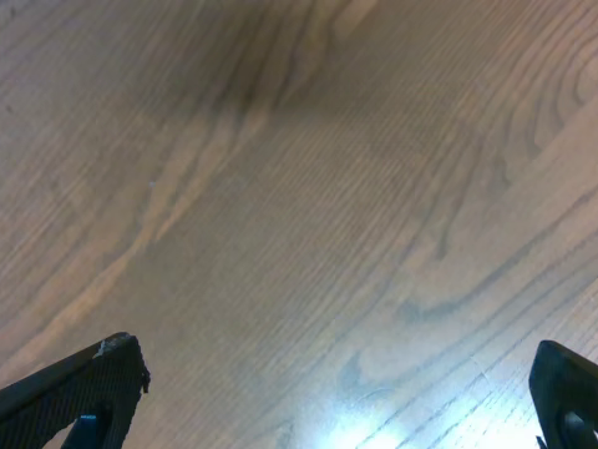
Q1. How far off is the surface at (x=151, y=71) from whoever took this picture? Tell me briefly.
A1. Its depth is about 13.9 in.

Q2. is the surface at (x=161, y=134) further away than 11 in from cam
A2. yes

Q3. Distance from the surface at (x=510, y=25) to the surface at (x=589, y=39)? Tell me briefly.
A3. roughly 2.5 in

